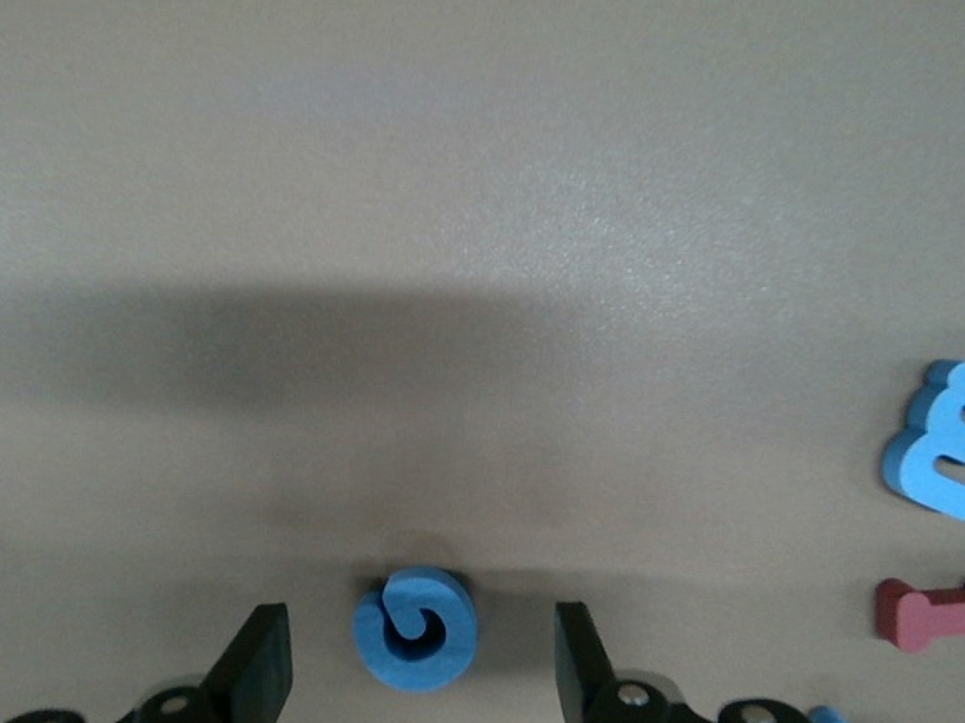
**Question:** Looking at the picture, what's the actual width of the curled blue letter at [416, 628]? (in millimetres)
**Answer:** 31 mm

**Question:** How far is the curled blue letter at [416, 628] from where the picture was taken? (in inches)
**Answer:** 6 in

